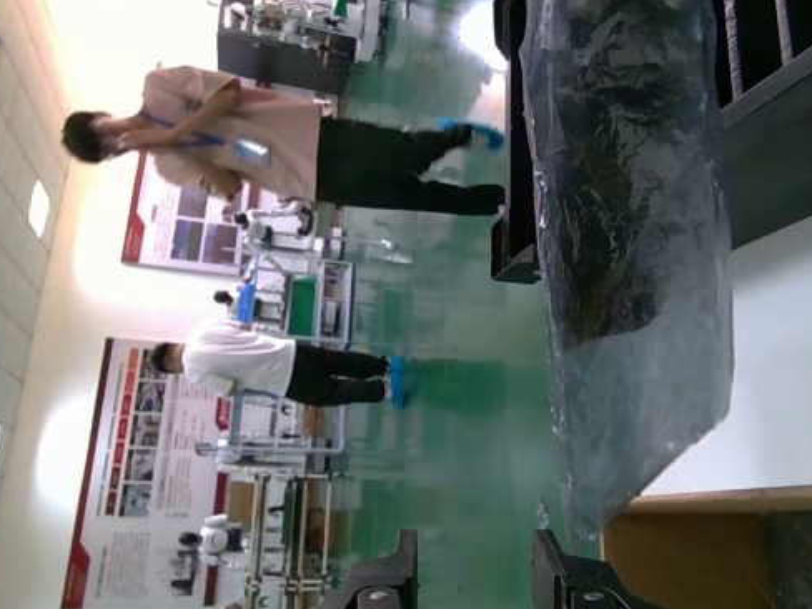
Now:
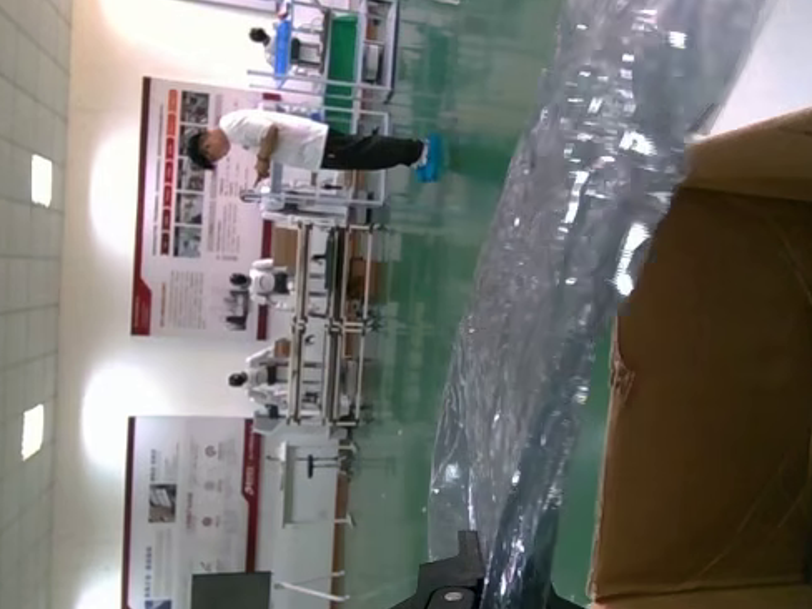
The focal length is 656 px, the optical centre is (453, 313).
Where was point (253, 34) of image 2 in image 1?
[218, 296]
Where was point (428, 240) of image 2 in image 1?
[389, 485]
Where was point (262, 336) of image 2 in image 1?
[210, 602]
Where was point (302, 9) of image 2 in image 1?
[264, 273]
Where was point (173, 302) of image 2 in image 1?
[114, 567]
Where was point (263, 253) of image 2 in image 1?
[216, 509]
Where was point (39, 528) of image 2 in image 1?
out of view
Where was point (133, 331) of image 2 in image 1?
[64, 606]
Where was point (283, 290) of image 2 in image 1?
[236, 548]
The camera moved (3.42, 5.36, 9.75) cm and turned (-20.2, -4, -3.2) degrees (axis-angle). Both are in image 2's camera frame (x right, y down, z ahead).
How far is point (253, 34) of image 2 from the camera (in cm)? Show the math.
Match in image 1: (218, 296)
Lens distortion: small
With the camera's turn undone = (218, 296) rotated by (20.2, 4, 3.2) degrees = (261, 42)
Shift in x = 261 - 253 = 8 px, too small to triangulate
Depth ≈ 582.3 cm
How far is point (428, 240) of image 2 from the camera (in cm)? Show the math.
Match in image 1: (389, 485)
Lens distortion: small
With the camera's turn undone = (389, 485) rotated by (20.2, 4, 3.2) degrees = (434, 247)
Shift in y = 247 - 240 = 7 px, too small to triangulate
Depth ≈ 433.8 cm
